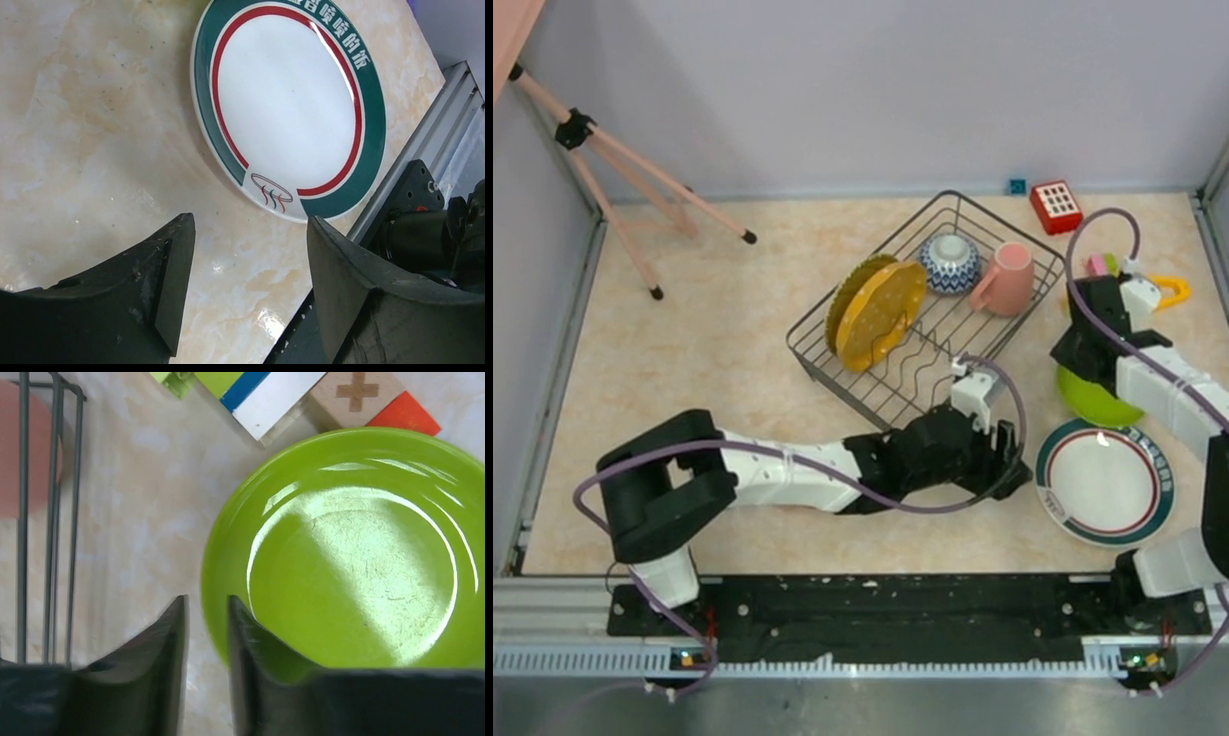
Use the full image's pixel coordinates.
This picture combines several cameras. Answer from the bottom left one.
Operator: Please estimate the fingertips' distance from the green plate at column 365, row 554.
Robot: 88 millimeters.
